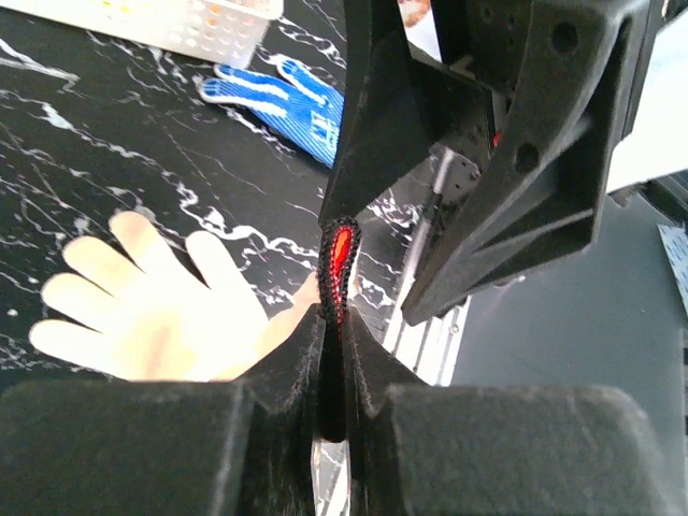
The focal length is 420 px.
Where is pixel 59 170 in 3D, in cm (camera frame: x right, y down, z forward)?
(-23.1, -7.6, 34.8)

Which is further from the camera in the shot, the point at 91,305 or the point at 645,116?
the point at 645,116

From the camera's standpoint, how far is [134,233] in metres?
0.356

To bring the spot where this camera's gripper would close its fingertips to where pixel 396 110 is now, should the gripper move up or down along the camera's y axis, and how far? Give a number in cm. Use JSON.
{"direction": "up", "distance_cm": 8.8}

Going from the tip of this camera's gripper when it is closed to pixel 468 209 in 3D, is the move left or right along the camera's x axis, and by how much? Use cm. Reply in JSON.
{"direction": "right", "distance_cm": 4.5}

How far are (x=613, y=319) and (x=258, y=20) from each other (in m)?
0.611

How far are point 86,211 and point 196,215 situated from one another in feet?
0.291

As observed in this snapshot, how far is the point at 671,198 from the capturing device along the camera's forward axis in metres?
0.761

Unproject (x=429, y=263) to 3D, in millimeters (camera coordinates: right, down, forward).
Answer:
(34, 1, 155)

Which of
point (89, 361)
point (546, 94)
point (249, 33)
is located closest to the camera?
point (546, 94)

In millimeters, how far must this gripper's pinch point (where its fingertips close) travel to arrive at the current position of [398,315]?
315

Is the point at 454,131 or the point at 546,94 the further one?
the point at 454,131

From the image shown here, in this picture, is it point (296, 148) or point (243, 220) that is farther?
point (296, 148)

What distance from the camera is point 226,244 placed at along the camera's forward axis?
1.289 feet

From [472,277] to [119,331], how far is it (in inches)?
11.05

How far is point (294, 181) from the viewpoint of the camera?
1.461ft

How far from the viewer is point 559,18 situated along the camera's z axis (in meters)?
0.100

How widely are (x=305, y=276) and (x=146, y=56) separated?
0.269 metres

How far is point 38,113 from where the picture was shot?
1.163 feet

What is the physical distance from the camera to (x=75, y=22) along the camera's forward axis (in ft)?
1.262

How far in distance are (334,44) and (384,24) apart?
408mm

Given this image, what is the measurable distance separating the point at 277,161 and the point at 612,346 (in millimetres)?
529

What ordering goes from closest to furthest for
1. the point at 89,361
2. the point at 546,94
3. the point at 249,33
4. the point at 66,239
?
the point at 546,94, the point at 89,361, the point at 66,239, the point at 249,33

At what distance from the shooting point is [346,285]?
140 mm

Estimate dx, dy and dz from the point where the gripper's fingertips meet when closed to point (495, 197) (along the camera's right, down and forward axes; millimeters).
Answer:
(52, -39, -15)

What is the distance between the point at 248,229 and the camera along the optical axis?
40.7 cm

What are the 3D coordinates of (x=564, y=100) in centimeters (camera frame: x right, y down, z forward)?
(6.0, -4.2, 10.8)
